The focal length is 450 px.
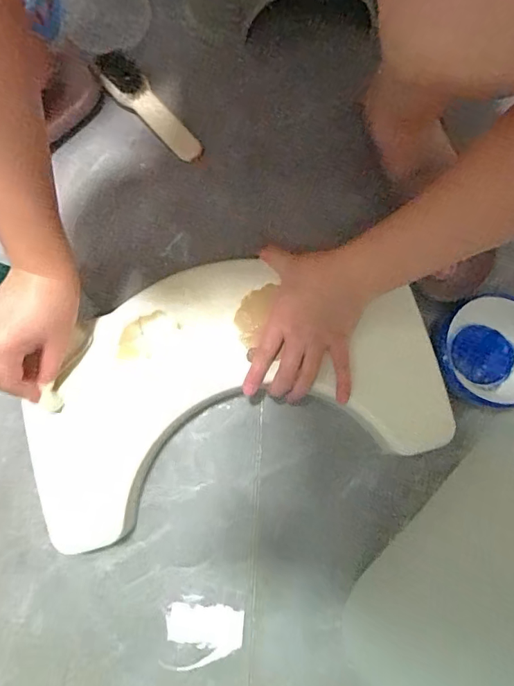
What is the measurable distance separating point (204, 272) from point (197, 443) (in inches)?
7.13

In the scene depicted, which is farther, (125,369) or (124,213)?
(124,213)

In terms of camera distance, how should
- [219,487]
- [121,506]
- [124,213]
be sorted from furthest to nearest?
[124,213], [219,487], [121,506]

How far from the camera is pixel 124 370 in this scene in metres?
0.445

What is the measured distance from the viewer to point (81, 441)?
434 mm

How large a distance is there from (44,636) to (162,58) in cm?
66.8

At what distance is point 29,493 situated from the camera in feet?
1.547

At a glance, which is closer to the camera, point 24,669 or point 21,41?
point 21,41

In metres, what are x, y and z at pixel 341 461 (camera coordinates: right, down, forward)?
(0.089, 0.124, 0.475)

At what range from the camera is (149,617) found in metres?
0.441

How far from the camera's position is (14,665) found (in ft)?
1.422

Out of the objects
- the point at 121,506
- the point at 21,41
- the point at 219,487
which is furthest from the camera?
the point at 219,487

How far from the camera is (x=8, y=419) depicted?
0.486m

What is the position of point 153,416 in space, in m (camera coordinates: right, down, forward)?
(-0.101, 0.072, 0.439)

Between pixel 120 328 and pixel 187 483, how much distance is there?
0.173 m

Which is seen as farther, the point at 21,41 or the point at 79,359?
the point at 79,359

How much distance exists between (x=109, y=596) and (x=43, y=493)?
0.122 metres

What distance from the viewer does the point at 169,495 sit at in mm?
468

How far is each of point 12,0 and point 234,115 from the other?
1.069 feet

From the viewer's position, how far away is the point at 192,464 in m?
0.475

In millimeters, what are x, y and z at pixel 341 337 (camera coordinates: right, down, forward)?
(80, -5, 429)

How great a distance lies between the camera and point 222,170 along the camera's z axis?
0.554 m

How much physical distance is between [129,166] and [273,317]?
27.2 cm
